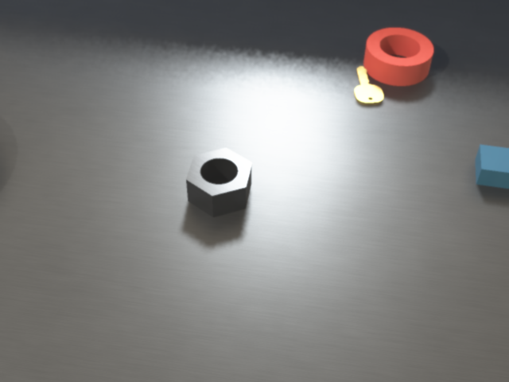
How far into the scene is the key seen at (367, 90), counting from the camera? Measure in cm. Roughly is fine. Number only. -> 53
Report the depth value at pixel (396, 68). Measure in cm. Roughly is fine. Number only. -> 53
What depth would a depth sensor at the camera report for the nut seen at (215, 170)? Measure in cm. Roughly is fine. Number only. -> 46
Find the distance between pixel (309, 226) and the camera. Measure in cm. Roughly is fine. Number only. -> 44
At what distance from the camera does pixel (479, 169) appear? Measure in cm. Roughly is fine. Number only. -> 46
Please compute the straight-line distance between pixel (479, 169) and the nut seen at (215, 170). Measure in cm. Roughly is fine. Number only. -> 18
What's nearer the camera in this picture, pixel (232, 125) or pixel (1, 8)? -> pixel (232, 125)
